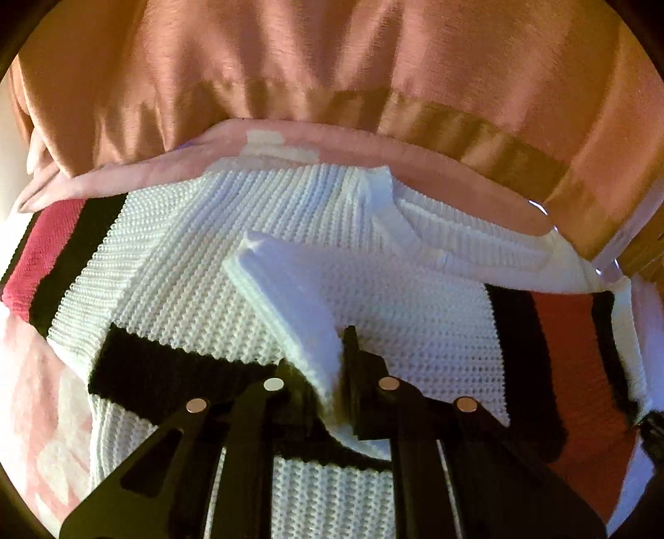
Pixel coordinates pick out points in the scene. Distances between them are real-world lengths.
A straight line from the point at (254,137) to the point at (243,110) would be 3.2 cm long.
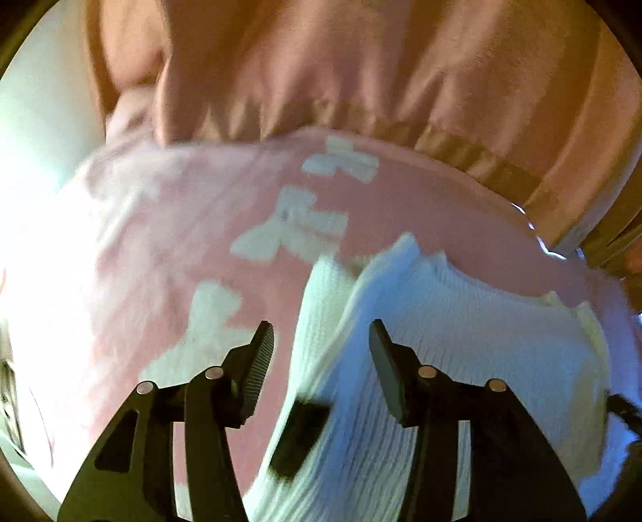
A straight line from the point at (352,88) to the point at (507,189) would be 31.6 cm long.
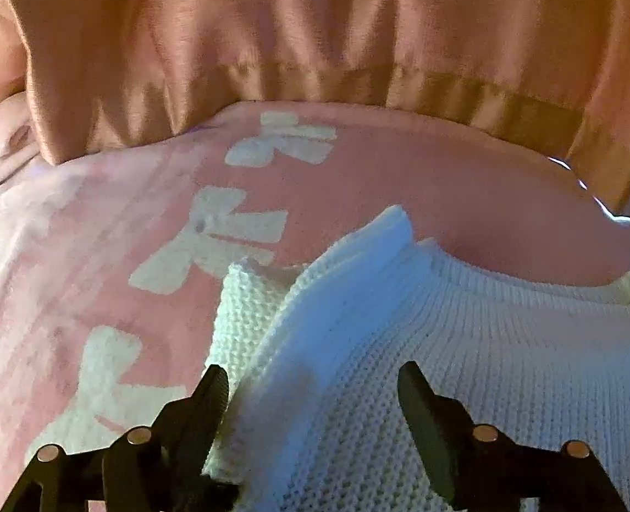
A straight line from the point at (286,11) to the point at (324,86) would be 9.9 cm long.
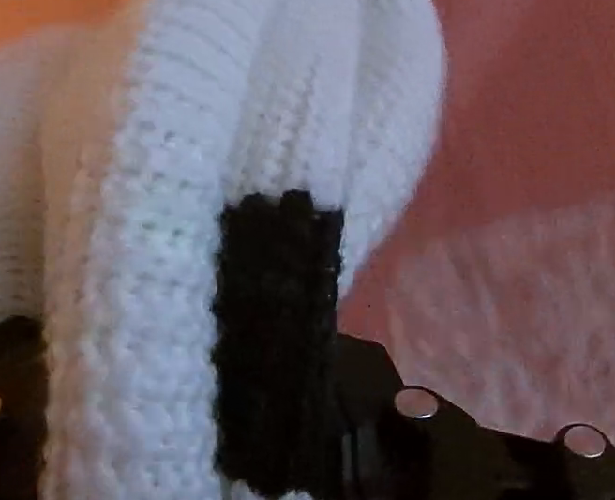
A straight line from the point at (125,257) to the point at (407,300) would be 18.5 cm long.
